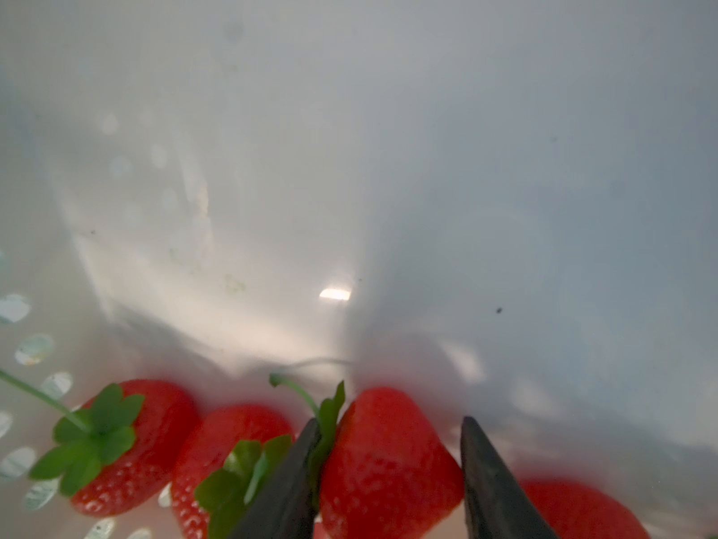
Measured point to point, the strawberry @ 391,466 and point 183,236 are 8.3 cm apart.
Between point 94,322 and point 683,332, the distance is 18.0 cm.
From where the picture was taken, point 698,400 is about 7.4 cm away.
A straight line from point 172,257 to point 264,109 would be 5.4 cm long.
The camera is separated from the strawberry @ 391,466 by 7.4 cm.
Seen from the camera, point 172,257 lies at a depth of 9.7 cm.
